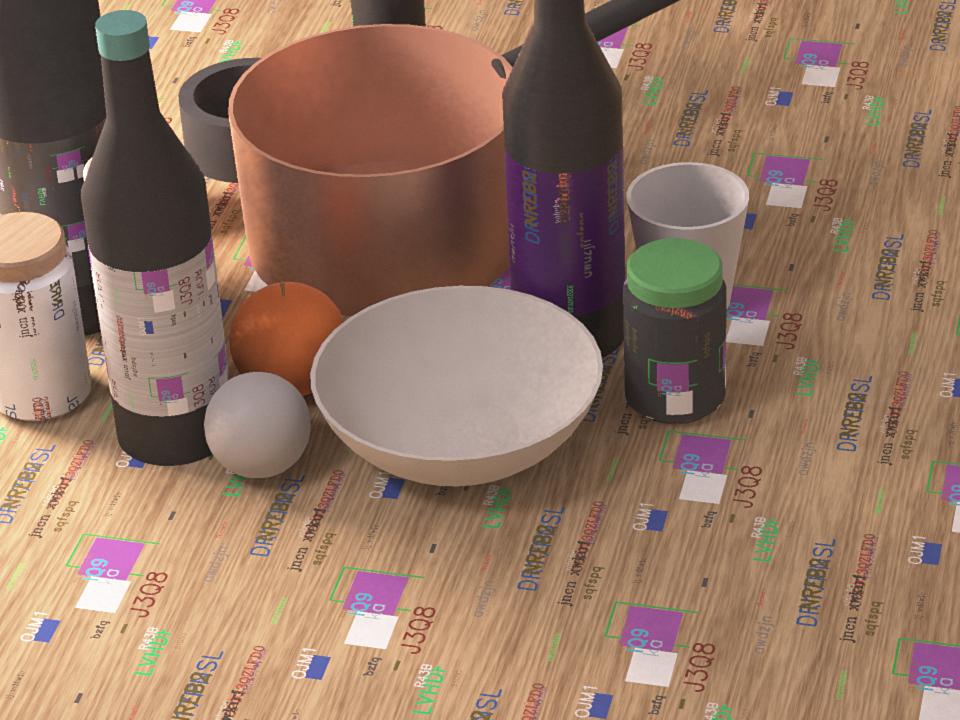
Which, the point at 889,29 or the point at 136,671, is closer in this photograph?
the point at 136,671

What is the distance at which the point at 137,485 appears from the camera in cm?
181.0

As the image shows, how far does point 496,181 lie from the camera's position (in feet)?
6.33

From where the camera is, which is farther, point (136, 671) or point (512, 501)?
point (512, 501)

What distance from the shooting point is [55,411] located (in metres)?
1.86

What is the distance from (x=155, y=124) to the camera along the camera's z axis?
170.7 cm

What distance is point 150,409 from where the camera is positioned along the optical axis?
1.80 m

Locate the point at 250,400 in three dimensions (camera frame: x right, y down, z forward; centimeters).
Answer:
(-14.2, 2.5, 177.0)

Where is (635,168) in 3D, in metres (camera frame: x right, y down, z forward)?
(0.113, -0.139, 2.081)

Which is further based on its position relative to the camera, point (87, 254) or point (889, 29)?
point (889, 29)

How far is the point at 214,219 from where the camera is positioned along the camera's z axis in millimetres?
2052

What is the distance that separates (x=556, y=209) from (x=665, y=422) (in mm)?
153

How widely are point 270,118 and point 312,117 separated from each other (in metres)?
0.04

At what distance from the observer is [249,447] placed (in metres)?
1.77

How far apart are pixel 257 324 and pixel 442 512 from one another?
17.8cm

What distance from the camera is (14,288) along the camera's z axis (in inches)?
70.91

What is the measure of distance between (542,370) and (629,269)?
10.3cm
